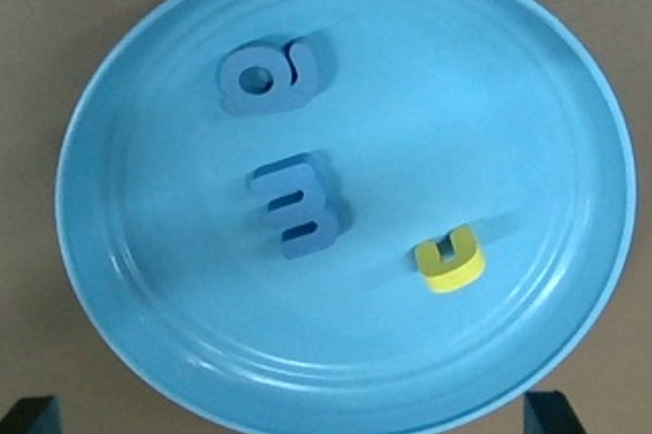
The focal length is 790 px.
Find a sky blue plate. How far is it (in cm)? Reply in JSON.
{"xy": [163, 321], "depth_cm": 29.8}
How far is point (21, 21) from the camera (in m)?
0.262
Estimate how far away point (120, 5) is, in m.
0.261
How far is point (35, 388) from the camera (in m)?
0.325
